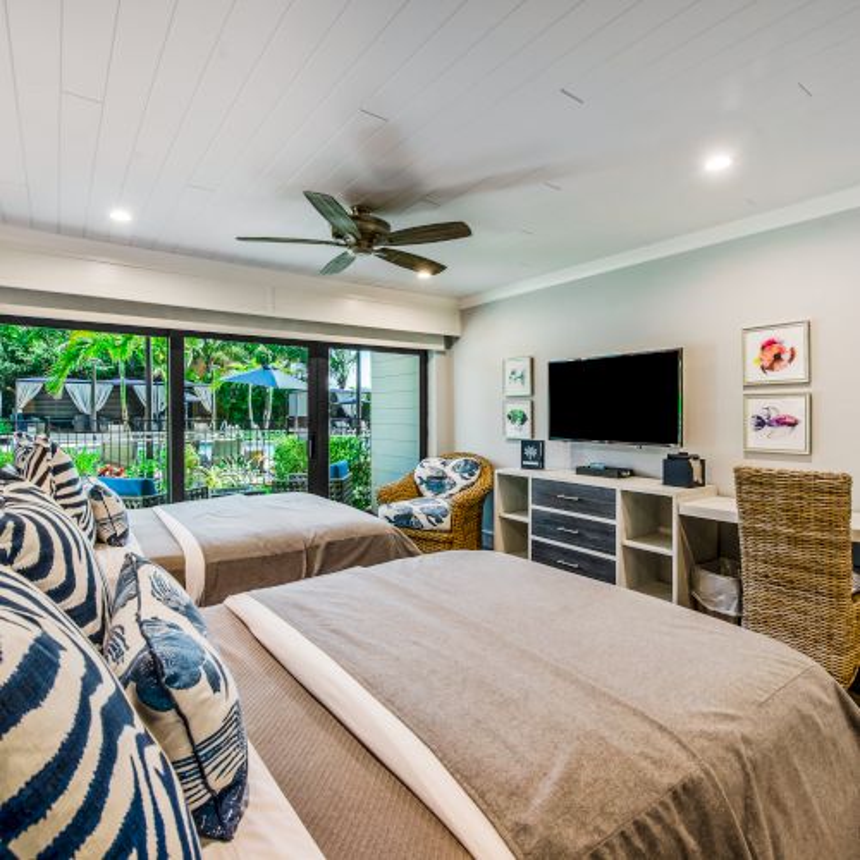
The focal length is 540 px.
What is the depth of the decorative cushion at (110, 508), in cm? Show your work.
Opposite edges: (99, 479), (112, 546)
True span: about 29.6 cm
Span in pixels = sqrt((112 - 99)^2 + (546 - 479)^2) = 68 px
Distance from the camera = focal length * true span / span in pixels = 540 * 29.6 / 68 = 235.1 cm
